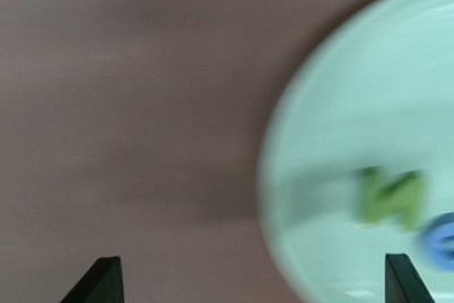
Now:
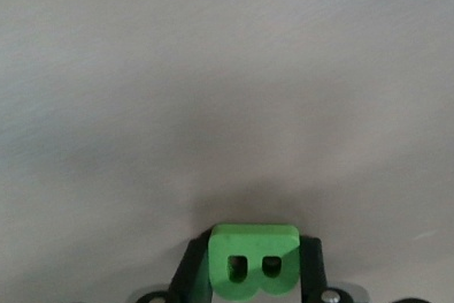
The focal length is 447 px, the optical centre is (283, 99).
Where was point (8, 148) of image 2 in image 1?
out of view
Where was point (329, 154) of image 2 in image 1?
out of view
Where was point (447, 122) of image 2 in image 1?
[12, 186]
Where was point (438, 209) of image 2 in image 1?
[9, 234]
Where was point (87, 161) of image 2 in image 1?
out of view
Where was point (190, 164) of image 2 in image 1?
out of view
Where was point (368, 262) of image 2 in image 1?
out of view
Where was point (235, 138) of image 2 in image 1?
out of view
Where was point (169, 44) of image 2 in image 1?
out of view
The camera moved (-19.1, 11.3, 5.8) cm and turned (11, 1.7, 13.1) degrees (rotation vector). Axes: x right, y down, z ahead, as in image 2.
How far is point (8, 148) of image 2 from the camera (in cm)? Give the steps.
In image 1: out of view, so can't triangulate
Depth ~ 15.3 cm
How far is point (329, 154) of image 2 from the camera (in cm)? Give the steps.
In image 1: out of view, so can't triangulate
Depth ~ 15.8 cm
